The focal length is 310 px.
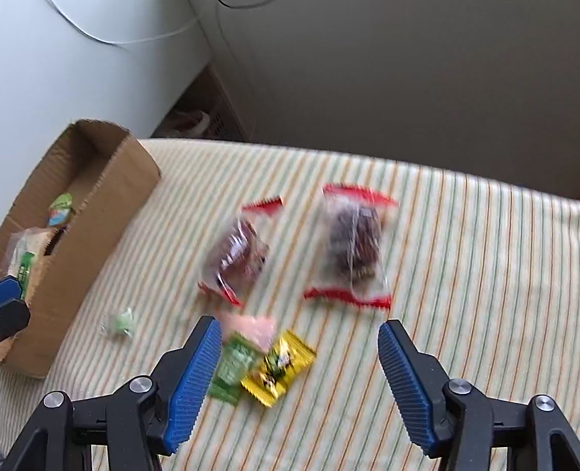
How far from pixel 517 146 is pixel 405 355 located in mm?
699

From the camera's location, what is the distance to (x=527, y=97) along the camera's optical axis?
432mm

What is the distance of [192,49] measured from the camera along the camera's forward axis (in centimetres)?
58.3

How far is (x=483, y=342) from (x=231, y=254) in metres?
0.17

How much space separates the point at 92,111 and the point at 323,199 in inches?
17.26

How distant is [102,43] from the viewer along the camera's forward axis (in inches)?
15.07

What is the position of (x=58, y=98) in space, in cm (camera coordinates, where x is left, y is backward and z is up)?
(35.5, -34.9, 21.3)

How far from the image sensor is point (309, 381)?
0.580ft

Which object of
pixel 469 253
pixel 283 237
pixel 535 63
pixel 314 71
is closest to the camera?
pixel 469 253

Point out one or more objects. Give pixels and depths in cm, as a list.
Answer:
- yellow packet (279,368): 17.7 cm

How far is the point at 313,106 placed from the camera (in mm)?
697

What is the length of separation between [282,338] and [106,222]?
0.18 metres

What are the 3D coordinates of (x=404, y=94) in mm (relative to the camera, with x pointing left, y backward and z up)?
(-234, -570, 293)

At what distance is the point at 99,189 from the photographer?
22.4 cm

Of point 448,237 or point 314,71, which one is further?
point 314,71

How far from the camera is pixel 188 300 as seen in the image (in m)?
0.22

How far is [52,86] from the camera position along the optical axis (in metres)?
0.33

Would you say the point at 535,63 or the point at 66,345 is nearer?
the point at 66,345
